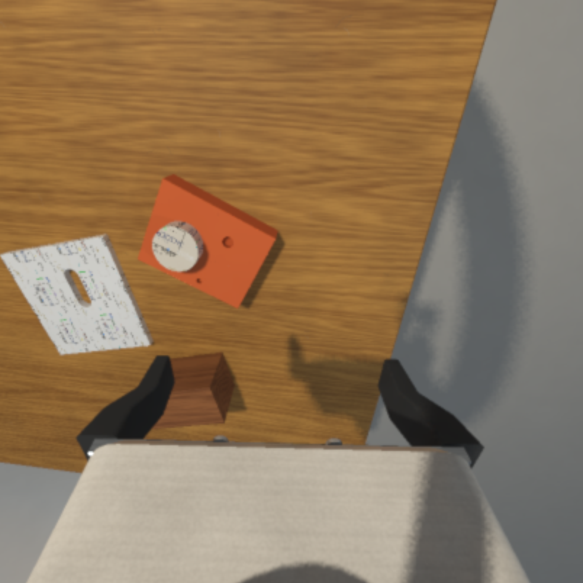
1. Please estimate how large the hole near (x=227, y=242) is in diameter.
roughly 0.4 inches
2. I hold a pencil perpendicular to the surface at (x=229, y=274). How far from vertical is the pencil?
roughly 0 deg
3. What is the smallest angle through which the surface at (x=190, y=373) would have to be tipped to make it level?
roughly 90 deg
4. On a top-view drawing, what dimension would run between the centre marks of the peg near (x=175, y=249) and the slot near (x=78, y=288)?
roughly 5.4 inches
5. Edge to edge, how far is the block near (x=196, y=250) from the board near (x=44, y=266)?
roughly 1.4 inches
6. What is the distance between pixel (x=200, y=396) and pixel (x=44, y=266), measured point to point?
roughly 8.2 inches
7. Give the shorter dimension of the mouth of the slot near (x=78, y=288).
roughly 0.6 inches
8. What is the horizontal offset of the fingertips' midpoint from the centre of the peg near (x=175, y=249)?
roughly 3.7 inches
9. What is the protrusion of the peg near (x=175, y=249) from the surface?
roughly 0.7 inches
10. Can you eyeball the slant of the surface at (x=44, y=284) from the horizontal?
roughly 2 deg
